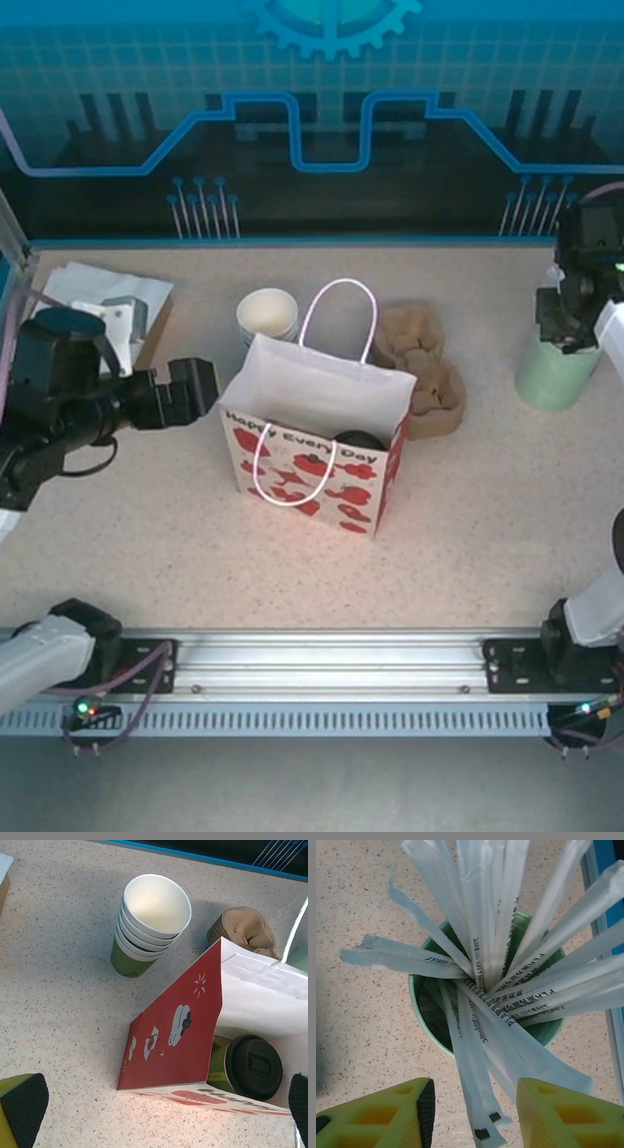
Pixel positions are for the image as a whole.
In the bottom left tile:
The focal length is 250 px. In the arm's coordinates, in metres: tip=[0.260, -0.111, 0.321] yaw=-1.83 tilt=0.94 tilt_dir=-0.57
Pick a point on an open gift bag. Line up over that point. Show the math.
Open gift bag: at (174, 1034)
Where the gripper would land: (86, 1099)
Offset right in the picture: about 0.051 m
Offset up in the picture: about 0.052 m
Picture right, in the arm's axes = (cos(yaw), sin(yaw)) = (cos(-1.83), sin(-1.83)) = (-0.256, -0.967)
Picture up, in the arm's axes = (-sin(yaw), cos(yaw)) = (0.967, -0.256)
Move = offset right * picture right + offset up * picture up = 0.051 * (-0.256, -0.967) + 0.052 * (0.967, -0.256) = (0.037, -0.063) m
Goal = tip + move = (0.260, -0.111) + (0.037, -0.063) = (0.297, -0.174) m
Distance to move = sqrt(0.037^2 + (-0.063)^2) = 0.073 m
Lined up before moving (within 0.02 m)? 0.073 >= 0.02, so no
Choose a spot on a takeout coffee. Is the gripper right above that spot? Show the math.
Takeout coffee: at (253, 1067)
Where the gripper would land: (86, 1099)
Offset right in the picture: about 0.195 m
Offset up in the picture: about 0.038 m
Picture right, in the arm's axes = (cos(yaw), sin(yaw)) = (cos(-1.83), sin(-1.83)) = (-0.256, -0.967)
Picture up, in the arm's axes = (-sin(yaw), cos(yaw)) = (0.967, -0.256)
Move = offset right * picture right + offset up * picture up = 0.195 * (-0.256, -0.967) + 0.038 * (0.967, -0.256) = (-0.013, -0.198) m
Goal = tip + move = (0.260, -0.111) + (-0.013, -0.198) = (0.247, -0.309) m
Distance to move = sqrt((-0.013)^2 + (-0.198)^2) = 0.198 m
Lined up (within 0.02 m)? 0.198 >= 0.02, so no
